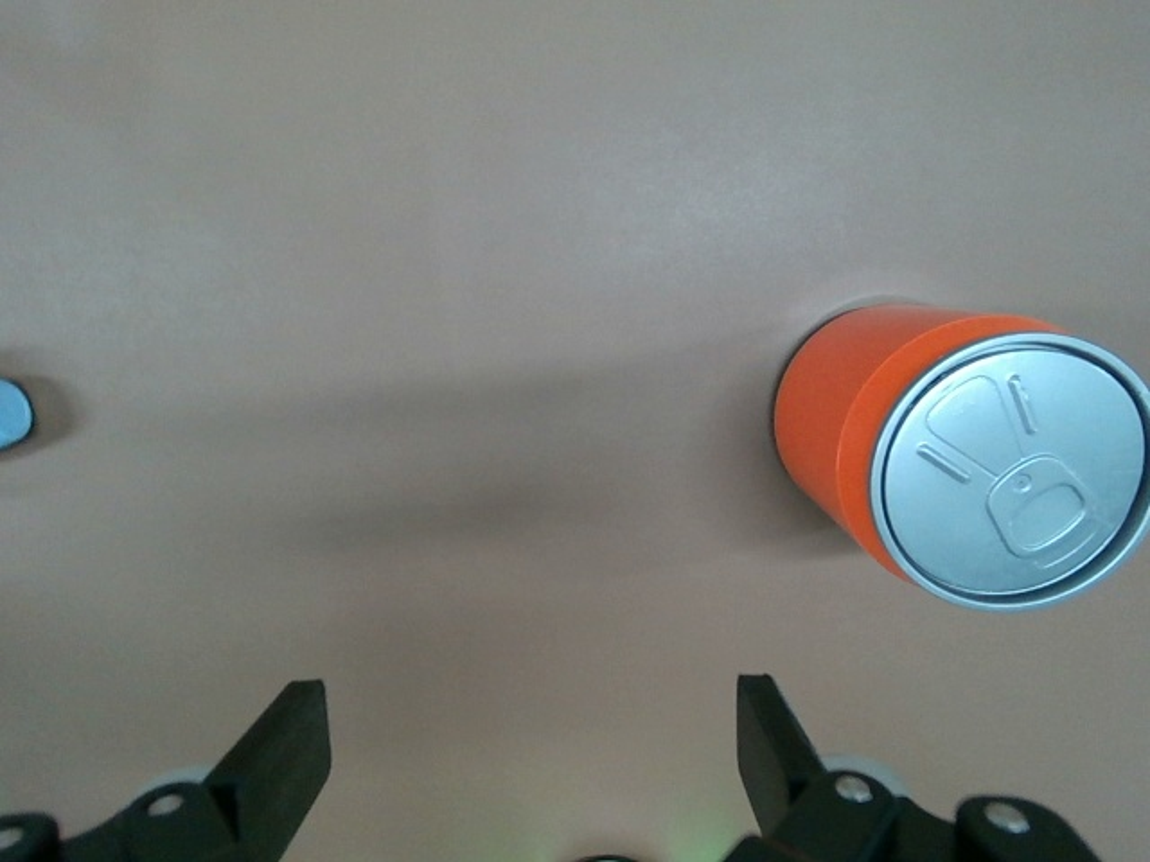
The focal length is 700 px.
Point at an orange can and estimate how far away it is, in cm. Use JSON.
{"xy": [964, 469], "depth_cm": 39.7}
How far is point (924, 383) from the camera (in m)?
0.387
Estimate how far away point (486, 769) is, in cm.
68.7
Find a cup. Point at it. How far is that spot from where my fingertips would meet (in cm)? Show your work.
Where the fingertips would meet: pixel (533, 686), depth ≈ 16.4 cm
Cup: pixel (9, 415), depth ≈ 58.7 cm
Ahead = object depth - fingertip depth = 58.7 - 16.4 = 42.3 cm
Right of the fingertips ≈ -47.5 cm
Down from the fingertips ≈ -7.5 cm
Straight-line distance = √(ahead² + right² + down²) = √(42.3² + (-47.5)² + (-7.5)²) = 64.0 cm
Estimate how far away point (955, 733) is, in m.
0.659
